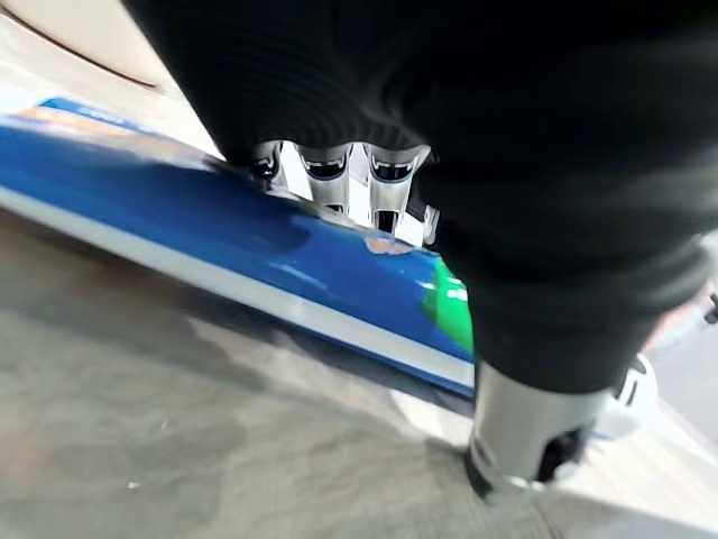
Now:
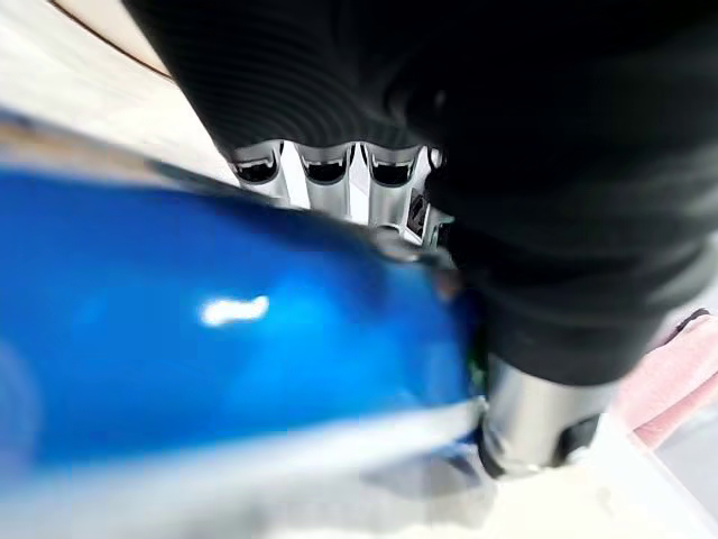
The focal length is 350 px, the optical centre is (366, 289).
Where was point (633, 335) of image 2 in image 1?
on the gripper
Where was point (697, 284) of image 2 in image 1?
on the gripper
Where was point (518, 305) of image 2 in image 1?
on the gripper
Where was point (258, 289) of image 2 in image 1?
moved
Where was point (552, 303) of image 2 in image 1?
on the gripper
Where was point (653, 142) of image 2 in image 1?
on the gripper
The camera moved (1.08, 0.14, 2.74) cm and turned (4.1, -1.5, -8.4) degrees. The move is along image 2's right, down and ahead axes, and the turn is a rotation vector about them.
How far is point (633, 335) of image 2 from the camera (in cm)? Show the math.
Same point in image 1: it moves with the camera, so can't triangulate
Depth by eye ≈ 8.0 cm
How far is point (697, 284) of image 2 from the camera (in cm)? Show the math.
Same point in image 1: it moves with the camera, so can't triangulate
Depth by eye ≈ 7.4 cm
